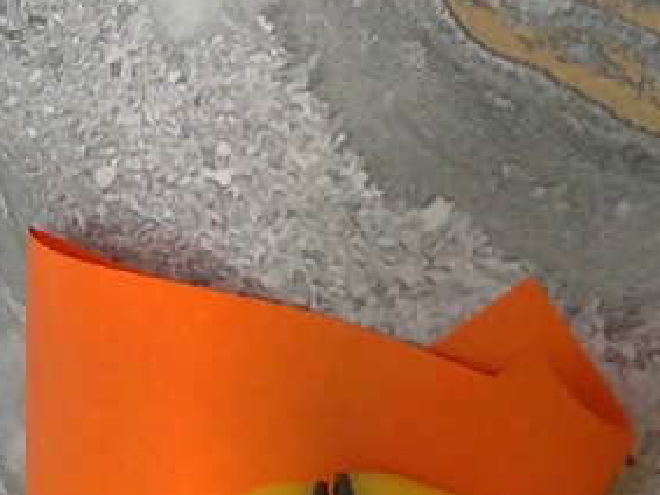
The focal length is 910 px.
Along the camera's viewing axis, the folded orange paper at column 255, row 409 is 3.9 inches out.
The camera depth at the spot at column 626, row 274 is 3.0 inches.
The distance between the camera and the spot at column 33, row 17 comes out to 4.6 inches.
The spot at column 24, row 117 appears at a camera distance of 4.8 inches.
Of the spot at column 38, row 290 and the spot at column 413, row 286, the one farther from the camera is the spot at column 38, row 290.
